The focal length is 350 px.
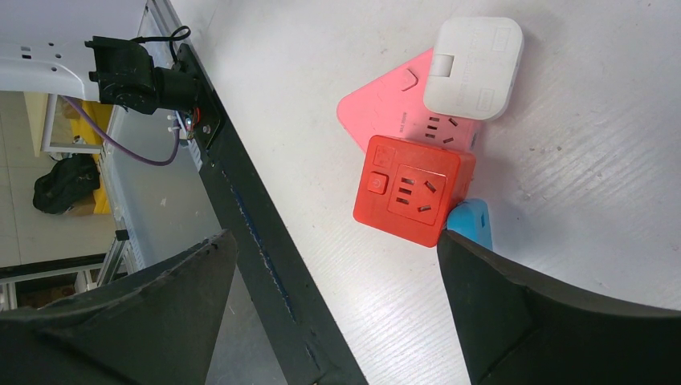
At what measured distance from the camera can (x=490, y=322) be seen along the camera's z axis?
0.098 metres

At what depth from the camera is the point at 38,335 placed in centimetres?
5.2

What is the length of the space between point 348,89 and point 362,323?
24.1 cm

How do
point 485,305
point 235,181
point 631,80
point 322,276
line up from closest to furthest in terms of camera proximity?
point 485,305 < point 631,80 < point 322,276 < point 235,181

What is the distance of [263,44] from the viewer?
449 millimetres

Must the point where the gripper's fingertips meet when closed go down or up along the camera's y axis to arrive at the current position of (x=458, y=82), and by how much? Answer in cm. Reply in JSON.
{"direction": "up", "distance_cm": 9.4}

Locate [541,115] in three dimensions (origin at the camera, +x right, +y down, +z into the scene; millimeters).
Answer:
(141, -56, 241)

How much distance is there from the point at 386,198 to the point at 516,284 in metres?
0.136

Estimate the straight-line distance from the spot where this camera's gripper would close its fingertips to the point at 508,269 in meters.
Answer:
0.071

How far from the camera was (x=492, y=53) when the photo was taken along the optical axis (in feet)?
0.725

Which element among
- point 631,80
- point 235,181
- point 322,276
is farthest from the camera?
point 235,181

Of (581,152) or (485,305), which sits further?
(581,152)

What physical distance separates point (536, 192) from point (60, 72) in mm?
538

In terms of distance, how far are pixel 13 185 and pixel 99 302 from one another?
3542 mm

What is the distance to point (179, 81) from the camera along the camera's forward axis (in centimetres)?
52.8

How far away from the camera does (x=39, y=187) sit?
2628 mm

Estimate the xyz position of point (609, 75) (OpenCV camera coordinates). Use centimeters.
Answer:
(16.9, -7.6, 21.6)

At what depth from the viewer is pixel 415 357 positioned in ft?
1.032

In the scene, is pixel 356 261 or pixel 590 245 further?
pixel 356 261

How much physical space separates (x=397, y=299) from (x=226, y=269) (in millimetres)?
224

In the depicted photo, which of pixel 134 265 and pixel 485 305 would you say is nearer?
pixel 485 305

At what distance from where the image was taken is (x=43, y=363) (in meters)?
0.055

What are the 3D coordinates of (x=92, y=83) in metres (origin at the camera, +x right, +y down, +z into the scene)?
(-0.317, -0.143, 0.439)

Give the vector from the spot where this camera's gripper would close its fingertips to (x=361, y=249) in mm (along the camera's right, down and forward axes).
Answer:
(22, 37, 203)

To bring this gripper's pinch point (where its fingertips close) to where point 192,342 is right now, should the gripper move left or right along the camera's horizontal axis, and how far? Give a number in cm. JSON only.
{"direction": "left", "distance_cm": 4.4}

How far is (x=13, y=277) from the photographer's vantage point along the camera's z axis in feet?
7.092

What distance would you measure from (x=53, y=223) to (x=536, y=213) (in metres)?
3.357
